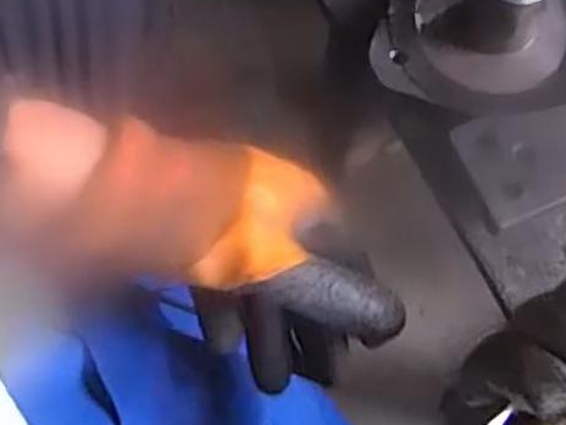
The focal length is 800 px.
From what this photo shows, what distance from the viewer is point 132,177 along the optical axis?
1.002ft

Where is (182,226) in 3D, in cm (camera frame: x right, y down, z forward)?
(-3.8, 0.5, 30.9)

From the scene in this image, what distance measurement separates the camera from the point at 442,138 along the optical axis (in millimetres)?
487

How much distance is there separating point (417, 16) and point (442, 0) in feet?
0.080

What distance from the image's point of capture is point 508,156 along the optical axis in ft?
1.465

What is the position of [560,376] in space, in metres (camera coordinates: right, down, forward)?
(0.090, 0.054, 0.254)

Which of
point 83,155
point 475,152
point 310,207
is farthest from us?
point 475,152

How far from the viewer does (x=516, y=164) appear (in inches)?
17.50

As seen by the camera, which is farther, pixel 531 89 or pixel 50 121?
pixel 531 89

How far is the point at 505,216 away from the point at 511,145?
4.2cm

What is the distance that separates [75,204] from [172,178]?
0.036 m

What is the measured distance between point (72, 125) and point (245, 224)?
74 mm

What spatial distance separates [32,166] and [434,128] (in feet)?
0.874

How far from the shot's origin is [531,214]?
0.435 m

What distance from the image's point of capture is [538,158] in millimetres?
443

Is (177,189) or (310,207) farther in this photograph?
(310,207)

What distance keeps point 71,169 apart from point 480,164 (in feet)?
0.786

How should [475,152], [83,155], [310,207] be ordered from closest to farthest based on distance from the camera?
[83,155]
[310,207]
[475,152]

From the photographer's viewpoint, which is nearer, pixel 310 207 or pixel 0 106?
pixel 0 106

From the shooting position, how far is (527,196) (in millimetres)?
437

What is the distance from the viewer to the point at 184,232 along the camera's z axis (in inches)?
12.17

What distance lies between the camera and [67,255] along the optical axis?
0.308m

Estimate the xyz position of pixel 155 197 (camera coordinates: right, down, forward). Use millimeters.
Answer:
(-48, -6, 307)
